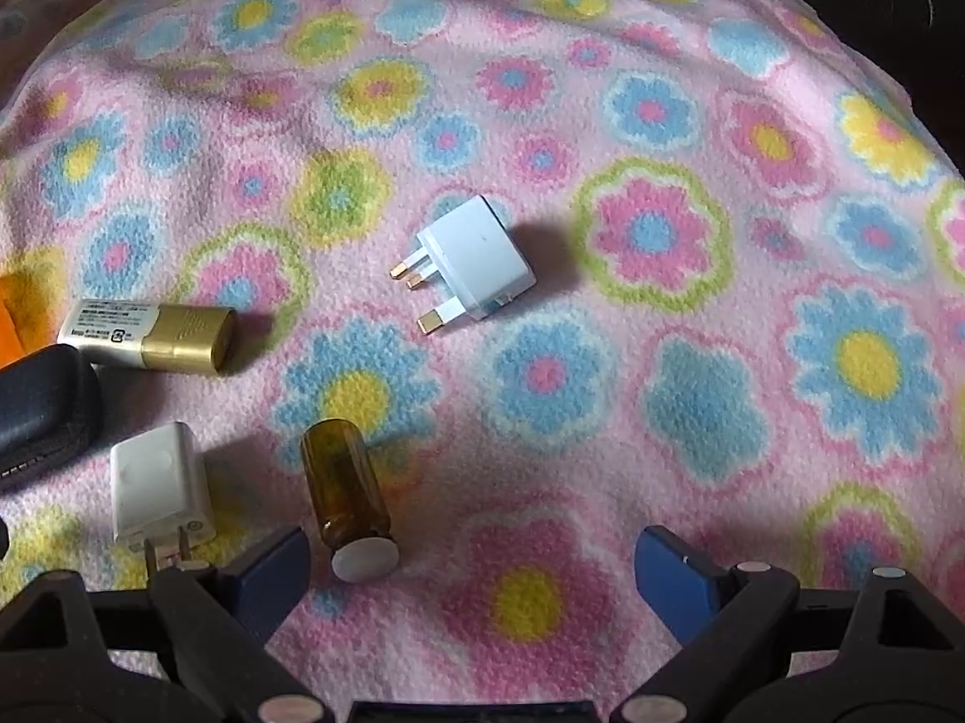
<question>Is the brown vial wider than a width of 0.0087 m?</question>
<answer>Yes.</answer>
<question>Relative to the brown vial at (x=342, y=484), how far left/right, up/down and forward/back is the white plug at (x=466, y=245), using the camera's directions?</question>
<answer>Right by 0.036 m, then up by 0.079 m, then forward by 0.037 m.</answer>
